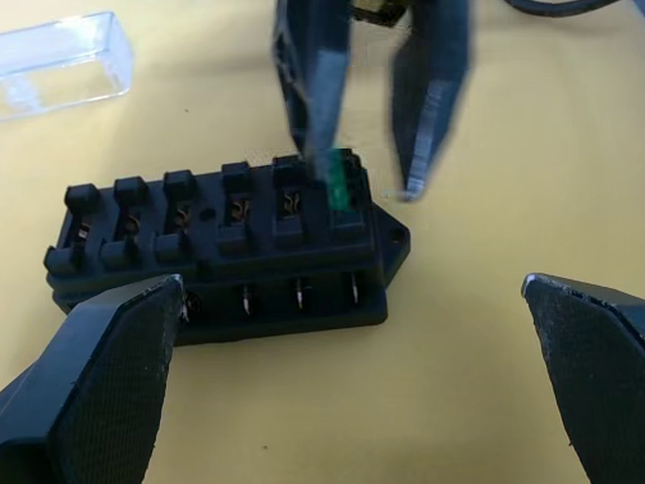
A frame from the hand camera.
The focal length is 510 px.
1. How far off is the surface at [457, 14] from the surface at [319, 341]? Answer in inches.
3.5 in
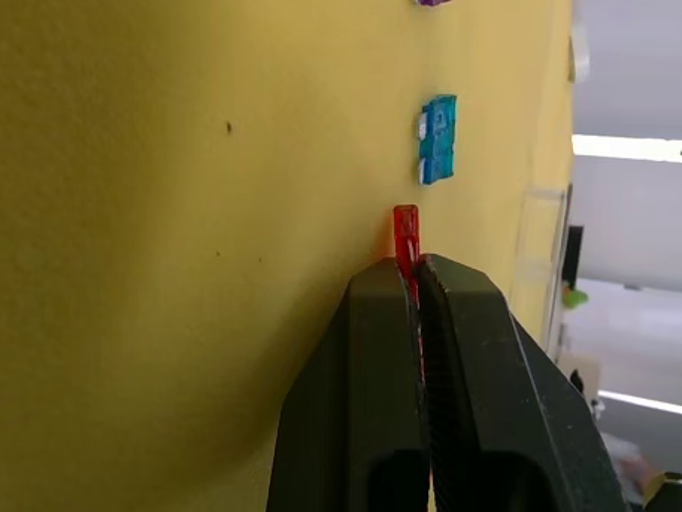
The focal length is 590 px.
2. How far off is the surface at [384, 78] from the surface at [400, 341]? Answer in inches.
1.9 in
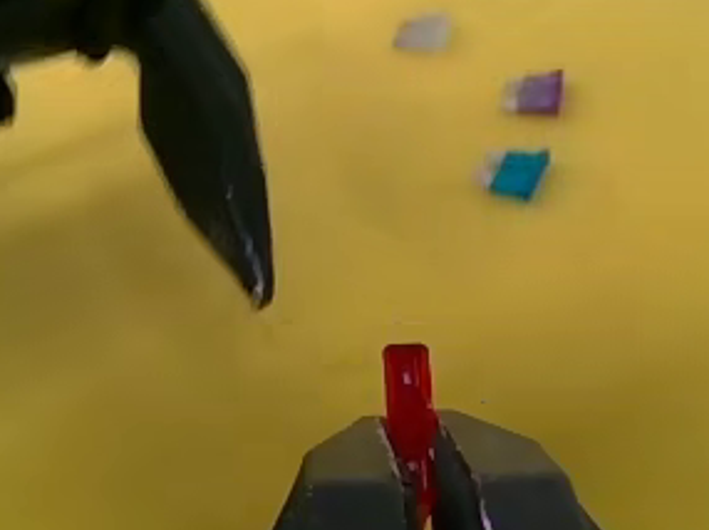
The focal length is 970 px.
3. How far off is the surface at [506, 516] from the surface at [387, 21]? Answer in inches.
12.2 in
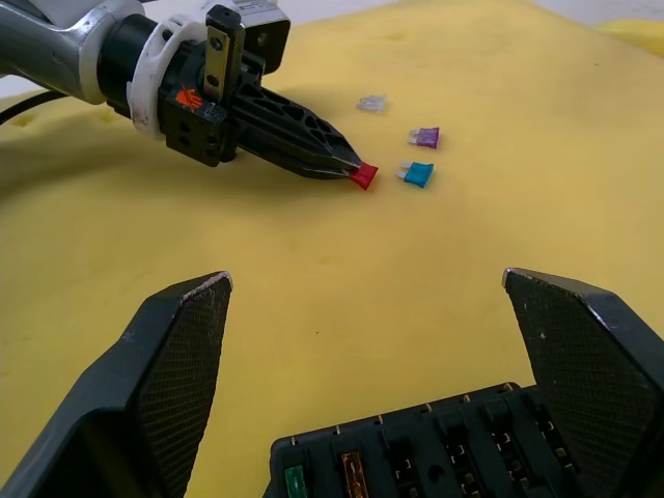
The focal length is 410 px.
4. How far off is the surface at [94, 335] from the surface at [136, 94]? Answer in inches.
4.6 in
